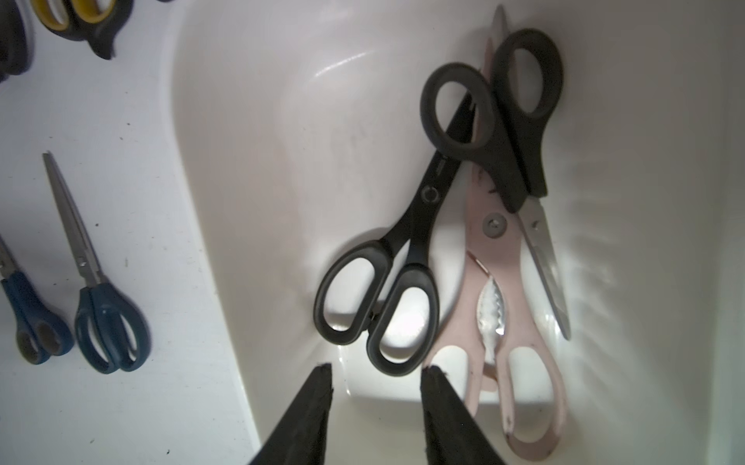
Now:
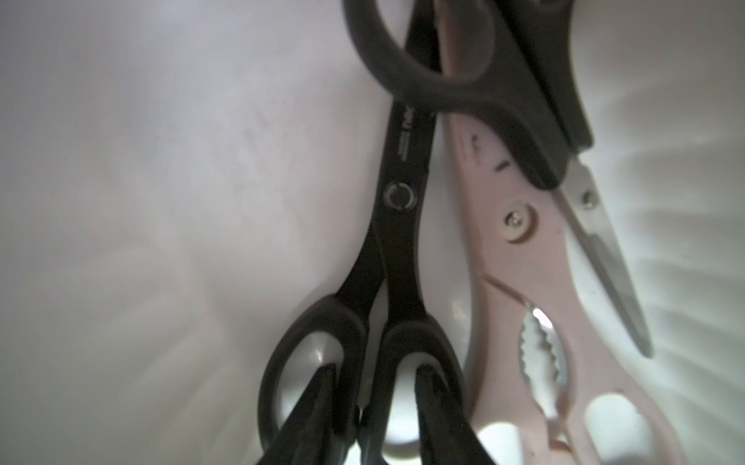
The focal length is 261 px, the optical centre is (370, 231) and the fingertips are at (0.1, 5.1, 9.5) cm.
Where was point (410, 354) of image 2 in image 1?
[411, 288]
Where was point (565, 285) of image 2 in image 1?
[514, 270]
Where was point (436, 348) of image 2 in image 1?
[428, 289]
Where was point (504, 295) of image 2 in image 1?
[476, 266]
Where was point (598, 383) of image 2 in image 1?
[521, 337]
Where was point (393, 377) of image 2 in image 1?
[398, 300]
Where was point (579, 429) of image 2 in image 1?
[503, 363]
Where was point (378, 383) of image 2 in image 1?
[388, 301]
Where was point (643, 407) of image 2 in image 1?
[545, 360]
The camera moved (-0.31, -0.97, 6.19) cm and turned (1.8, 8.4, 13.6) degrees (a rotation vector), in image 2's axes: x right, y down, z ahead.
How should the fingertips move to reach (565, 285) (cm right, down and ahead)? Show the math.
Same point in image 1: (514, 270)
Lens distortion: small
Without the rotation = (514, 270) rotated by (-1.8, -8.4, -13.6) degrees = (474, 247)
Shift in x = 474 - 565 = -91 px
Pixels from centre = 474 - 370 = 104 px
Depth = (focal length · move right - pixels from centre · move ahead) / shift = (261 · (-0.31) - 104 · 6.19) / (-91) = (-80.91 - 643.76) / (-91) = -724.67 / (-91) = 8.0 cm
Right of the camera = (x - centre x) · depth / focal length = (565 - 370) · 8.0 / 261 = 6.0 cm
Down from the camera = (y - centre y) · depth / focal length = (285 - 231) · 8.0 / 261 = 1.7 cm
From the fingertips = (right, down, depth) - fingertips = (6.0, 1.7, 8.0) - (0.1, 5.1, 9.5) = (5.9, -3.4, -1.5) cm
Would the fingertips close on that exact spot? no
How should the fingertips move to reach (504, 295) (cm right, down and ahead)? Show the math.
Same point in image 1: (476, 266)
Lens distortion: small
Without the rotation = (476, 266) rotated by (-1.8, -8.4, -13.6) degrees = (440, 252)
Shift in x = 440 - 504 = -64 px
Pixels from centre = 440 - 370 = 70 px
Depth = (focal length · move right - pixels from centre · move ahead) / shift = (261 · (-0.31) - 70 · 6.19) / (-64) = (-80.91 - 433.3) / (-64) = -514.21 / (-64) = 8.0 cm
Right of the camera = (x - centre x) · depth / focal length = (504 - 370) · 8.0 / 261 = 4.1 cm
Down from the camera = (y - centre y) · depth / focal length = (295 - 231) · 8.0 / 261 = 2.0 cm
From the fingertips = (right, down, depth) - fingertips = (4.1, 2.0, 8.0) - (0.1, 5.1, 9.5) = (4.0, -3.1, -1.5) cm
Would the fingertips close on that exact spot? no
